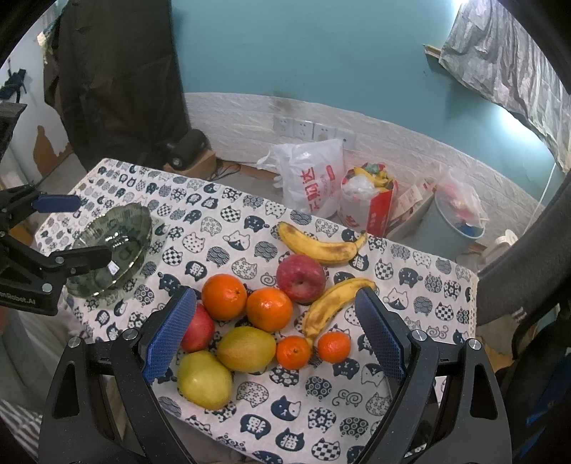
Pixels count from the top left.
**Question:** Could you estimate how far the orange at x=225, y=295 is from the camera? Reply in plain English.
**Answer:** About 27.9 cm from the camera.

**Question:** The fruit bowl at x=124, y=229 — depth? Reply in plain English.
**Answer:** Estimated at 42.7 cm.

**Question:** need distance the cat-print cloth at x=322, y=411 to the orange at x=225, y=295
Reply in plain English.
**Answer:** It's about 21.4 cm.

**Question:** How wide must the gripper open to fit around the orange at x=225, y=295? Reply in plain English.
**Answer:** Maybe 6.3 cm.

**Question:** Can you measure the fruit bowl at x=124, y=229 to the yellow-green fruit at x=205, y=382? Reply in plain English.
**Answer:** Looks like 39.8 cm.

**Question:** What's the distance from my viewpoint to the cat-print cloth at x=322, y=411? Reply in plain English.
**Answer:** 22.0 cm.

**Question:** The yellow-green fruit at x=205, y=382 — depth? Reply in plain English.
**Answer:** Depth: 20.0 cm.

